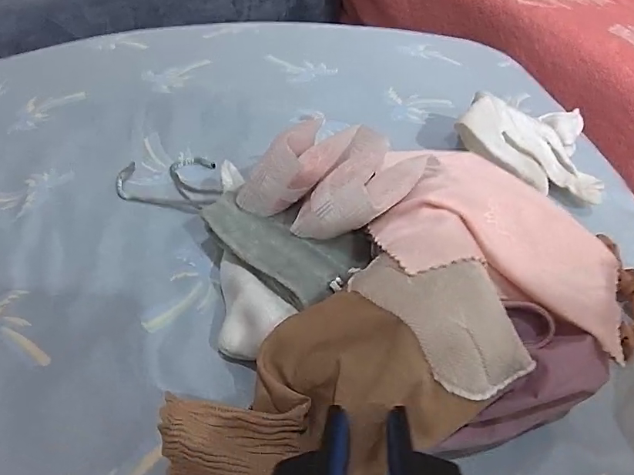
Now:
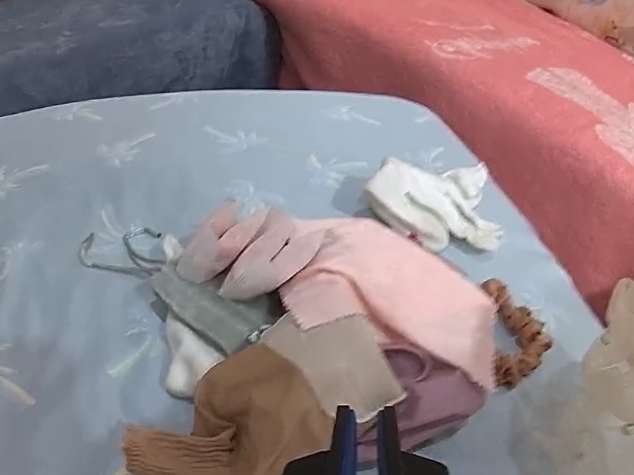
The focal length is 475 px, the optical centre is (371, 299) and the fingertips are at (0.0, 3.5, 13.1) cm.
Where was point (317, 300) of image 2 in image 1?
[423, 240]
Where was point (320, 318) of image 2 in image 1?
[430, 260]
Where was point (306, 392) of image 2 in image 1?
[416, 356]
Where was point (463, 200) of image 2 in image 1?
[561, 147]
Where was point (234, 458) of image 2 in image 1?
[307, 442]
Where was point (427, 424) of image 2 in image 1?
[553, 401]
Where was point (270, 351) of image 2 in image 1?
[366, 301]
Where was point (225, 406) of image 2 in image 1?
[300, 373]
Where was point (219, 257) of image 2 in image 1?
[294, 182]
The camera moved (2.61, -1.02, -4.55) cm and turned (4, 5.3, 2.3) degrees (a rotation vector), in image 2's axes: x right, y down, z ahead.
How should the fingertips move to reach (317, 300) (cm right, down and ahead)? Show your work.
In image 1: (423, 240)
Lens distortion: small
Corrected for the turn = (423, 240) rotated by (-4, -5.3, -2.3) degrees = (377, 273)
Shift in x = 377 - 317 = 60 px
Pixels from centre = 377 - 371 = 6 px
Depth = (focal length × move right - pixels from centre × move ahead) / shift = (475 × 2.61 - 6 × (-4.55)) / 60 = (1239.75 - (-27.3)) / 60 = 1267.05 / 60 = 21.1 cm
Right of the camera = (x - centre x) × depth / focal length = (317 - 371) × 21.1 / 475 = -2.4 cm
Down from the camera = (y - centre y) × depth / focal length = (300 - 299) × 21.1 / 475 = 0.0 cm
From the fingertips = (right, down, depth) - fingertips = (-2.4, 0.0, 21.1) - (0.0, 3.5, 13.1) = (-2.4, -3.5, 8.0) cm
Between the fingers? no
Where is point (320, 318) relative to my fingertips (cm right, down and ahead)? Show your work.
In image 1: (430, 260)
Lens distortion: small
Corrected for the turn = (430, 260) rotated by (-4, -5.3, -2.3) degrees = (385, 292)
Shift in x = 385 - 320 = 65 px
Pixels from centre = 385 - 371 = 14 px
Depth = (focal length × move right - pixels from centre × move ahead) / shift = (475 × 2.61 - 14 × (-4.55)) / 65 = (1239.75 - (-63.7)) / 65 = 1303.45 / 65 = 20.1 cm
Right of the camera = (x - centre x) × depth / focal length = (320 - 371) × 20.1 / 475 = -2.2 cm
Down from the camera = (y - centre y) × depth / focal length = (318 - 299) × 20.1 / 475 = 0.8 cm
From the fingertips = (right, down, depth) - fingertips = (-2.2, 0.8, 20.1) - (0.0, 3.5, 13.1) = (-2.2, -2.7, 7.0) cm
Between the fingers? no
